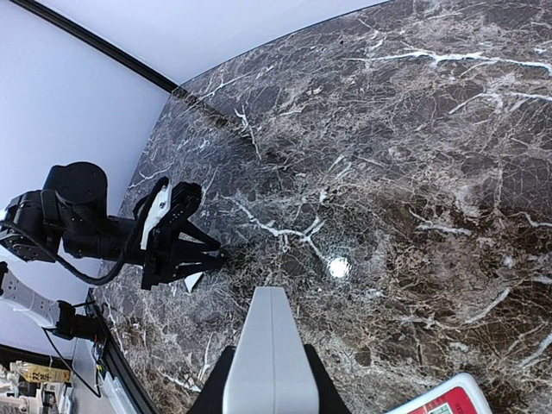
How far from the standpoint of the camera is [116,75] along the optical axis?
0.805 metres

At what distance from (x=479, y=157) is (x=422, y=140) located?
62mm

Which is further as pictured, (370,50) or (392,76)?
(370,50)

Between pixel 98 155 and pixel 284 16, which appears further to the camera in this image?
pixel 98 155

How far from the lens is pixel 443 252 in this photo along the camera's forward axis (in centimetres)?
20.7

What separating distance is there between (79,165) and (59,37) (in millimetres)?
764

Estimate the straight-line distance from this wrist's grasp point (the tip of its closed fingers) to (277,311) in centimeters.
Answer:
2.7

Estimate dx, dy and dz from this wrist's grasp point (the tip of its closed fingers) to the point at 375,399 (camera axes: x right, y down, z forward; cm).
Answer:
(8.8, 10.5, 10.2)

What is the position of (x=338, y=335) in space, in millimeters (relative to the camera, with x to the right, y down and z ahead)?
(63, 114, 243)

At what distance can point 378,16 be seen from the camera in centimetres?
35.3

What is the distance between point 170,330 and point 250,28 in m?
0.606

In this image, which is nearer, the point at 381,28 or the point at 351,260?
the point at 351,260

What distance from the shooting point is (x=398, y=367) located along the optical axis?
195 mm

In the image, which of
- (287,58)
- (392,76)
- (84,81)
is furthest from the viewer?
(84,81)

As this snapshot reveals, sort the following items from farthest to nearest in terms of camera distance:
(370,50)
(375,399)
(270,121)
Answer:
(270,121) > (370,50) > (375,399)

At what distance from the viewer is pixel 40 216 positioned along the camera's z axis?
0.905ft

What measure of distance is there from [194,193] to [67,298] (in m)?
0.779

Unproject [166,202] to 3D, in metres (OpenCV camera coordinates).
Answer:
(-0.103, -0.005, 0.289)

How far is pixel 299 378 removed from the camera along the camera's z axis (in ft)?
0.216

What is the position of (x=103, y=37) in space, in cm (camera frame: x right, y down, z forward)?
(-51.2, -53.0, 72.0)

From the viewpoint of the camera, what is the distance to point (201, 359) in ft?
1.153

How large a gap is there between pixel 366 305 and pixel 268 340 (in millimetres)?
176

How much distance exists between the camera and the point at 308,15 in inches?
18.77

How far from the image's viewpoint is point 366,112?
313 millimetres

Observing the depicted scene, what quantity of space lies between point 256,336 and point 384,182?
0.223m

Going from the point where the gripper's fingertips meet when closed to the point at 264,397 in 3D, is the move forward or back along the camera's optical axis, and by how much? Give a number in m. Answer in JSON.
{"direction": "back", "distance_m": 0.035}

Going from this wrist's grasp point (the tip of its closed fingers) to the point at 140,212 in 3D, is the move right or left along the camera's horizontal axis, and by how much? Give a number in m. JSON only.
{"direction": "left", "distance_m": 0.154}
